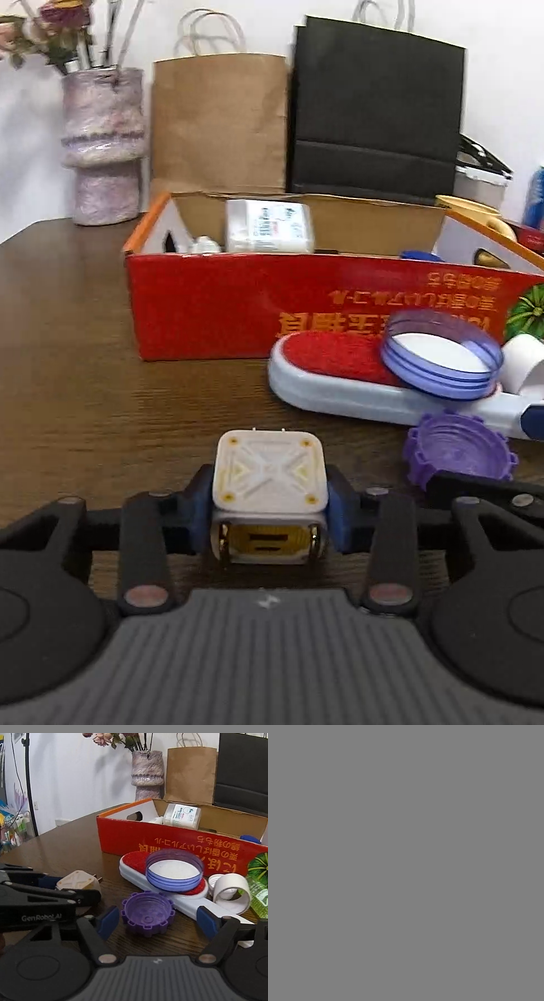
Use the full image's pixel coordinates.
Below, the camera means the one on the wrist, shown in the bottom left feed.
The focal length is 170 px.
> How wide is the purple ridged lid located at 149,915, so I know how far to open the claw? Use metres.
about 0.052 m
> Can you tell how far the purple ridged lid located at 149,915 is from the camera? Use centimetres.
about 16.7 cm
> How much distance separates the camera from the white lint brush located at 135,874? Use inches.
about 8.5 in
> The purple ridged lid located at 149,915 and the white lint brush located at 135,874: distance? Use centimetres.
about 6.5 cm
